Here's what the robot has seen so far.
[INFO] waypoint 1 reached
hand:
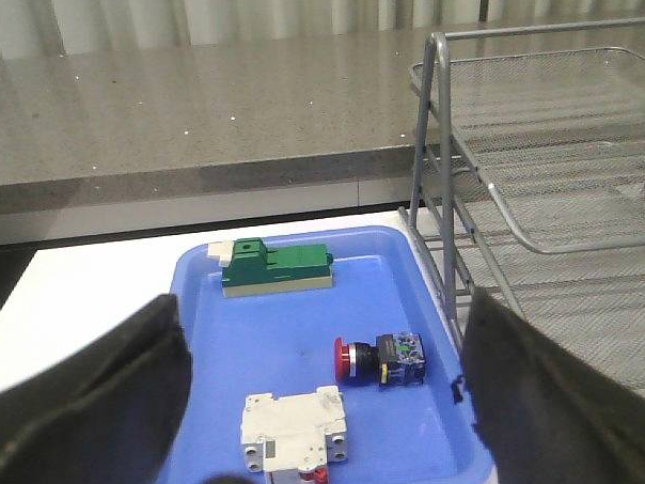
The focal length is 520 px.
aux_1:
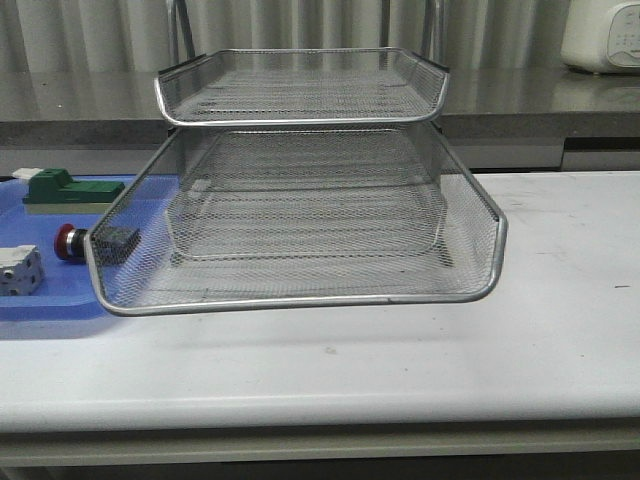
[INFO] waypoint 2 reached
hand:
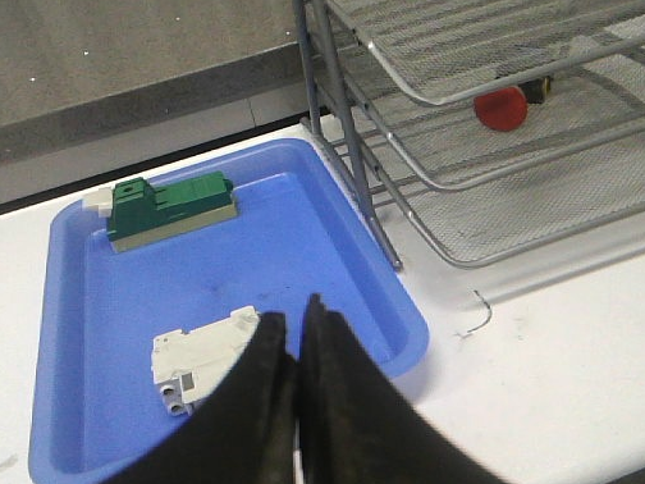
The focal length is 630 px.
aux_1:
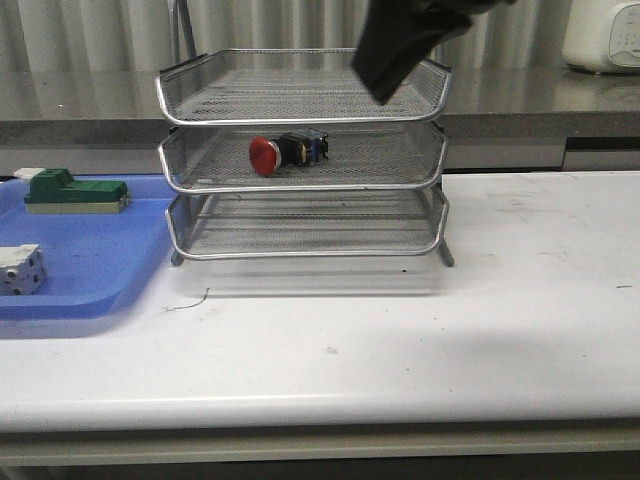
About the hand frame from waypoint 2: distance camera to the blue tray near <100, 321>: 20 in.
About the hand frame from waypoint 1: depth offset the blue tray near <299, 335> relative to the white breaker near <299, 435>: 5 in.
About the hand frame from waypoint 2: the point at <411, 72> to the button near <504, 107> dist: 3 in.
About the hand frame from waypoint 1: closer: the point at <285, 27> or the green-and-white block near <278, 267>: The green-and-white block near <278, 267>.
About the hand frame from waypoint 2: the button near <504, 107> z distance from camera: 18 in.
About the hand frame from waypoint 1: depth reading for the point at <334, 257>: 24 in.
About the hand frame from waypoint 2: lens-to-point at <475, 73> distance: 16 in.
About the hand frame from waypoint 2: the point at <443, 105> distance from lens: 15 in.
